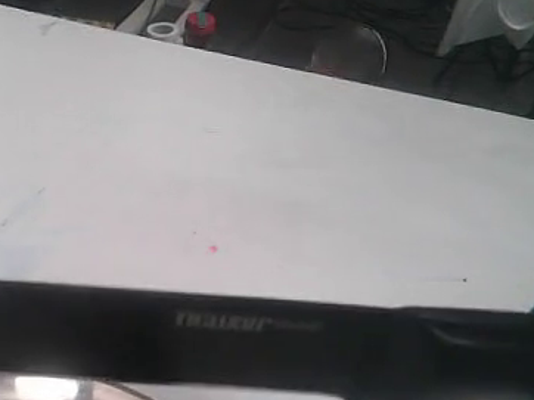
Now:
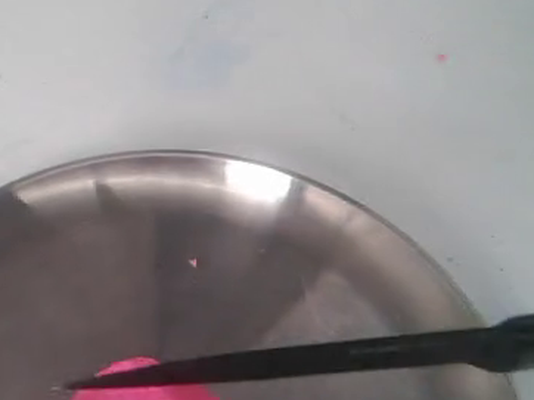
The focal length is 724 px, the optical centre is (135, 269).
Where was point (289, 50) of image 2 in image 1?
[73, 246]
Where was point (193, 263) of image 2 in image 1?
out of view
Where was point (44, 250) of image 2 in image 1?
out of view
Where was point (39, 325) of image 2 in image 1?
out of view
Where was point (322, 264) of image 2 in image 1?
out of view
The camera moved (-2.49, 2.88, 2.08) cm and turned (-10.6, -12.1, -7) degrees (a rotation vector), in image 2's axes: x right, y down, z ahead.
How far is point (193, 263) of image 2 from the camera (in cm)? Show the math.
Match in image 1: out of view, so can't triangulate
Estimated depth ≈ 31.4 cm
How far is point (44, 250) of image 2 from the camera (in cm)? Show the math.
Match in image 1: out of view, so can't triangulate
Estimated depth ≈ 32.5 cm
